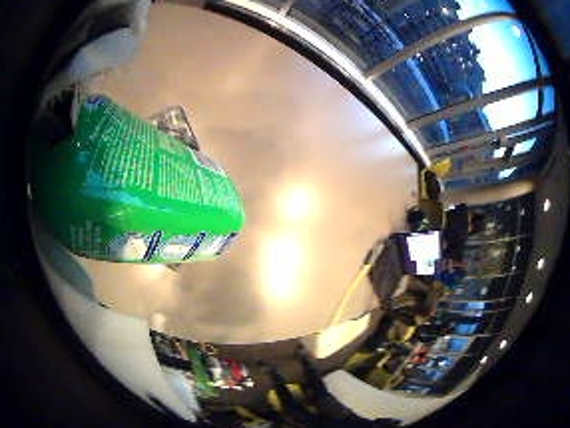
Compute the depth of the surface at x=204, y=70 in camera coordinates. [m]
Approximately 0.241 m.
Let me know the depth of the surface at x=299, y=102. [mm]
About 371 mm.
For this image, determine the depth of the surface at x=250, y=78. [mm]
Depth: 298 mm.
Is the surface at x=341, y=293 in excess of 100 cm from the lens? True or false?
False
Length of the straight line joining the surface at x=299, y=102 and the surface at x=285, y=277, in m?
I get 0.501 m.
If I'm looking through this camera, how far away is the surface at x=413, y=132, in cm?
Its depth is about 173.0 cm.
